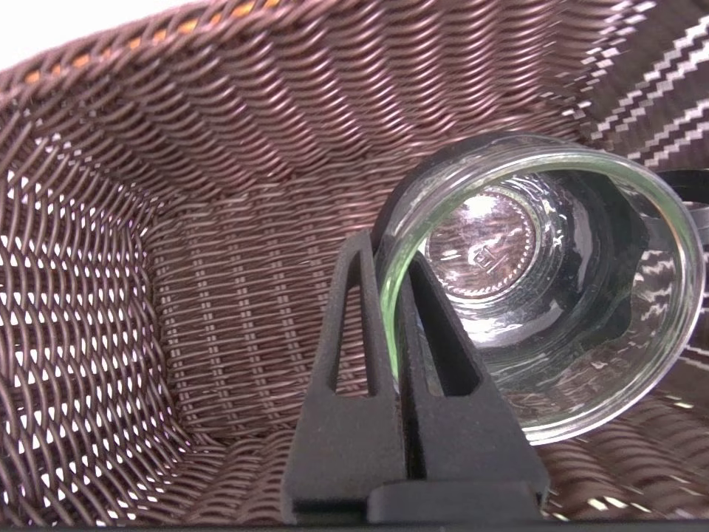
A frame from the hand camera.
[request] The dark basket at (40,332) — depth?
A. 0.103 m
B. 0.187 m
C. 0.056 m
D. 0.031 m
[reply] B
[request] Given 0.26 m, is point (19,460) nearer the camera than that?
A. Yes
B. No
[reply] A
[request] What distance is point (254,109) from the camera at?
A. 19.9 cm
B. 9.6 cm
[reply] A
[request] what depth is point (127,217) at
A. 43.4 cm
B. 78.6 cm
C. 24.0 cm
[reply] C
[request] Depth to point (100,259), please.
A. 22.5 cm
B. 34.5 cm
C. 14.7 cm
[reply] A
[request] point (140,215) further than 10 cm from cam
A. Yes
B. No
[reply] A
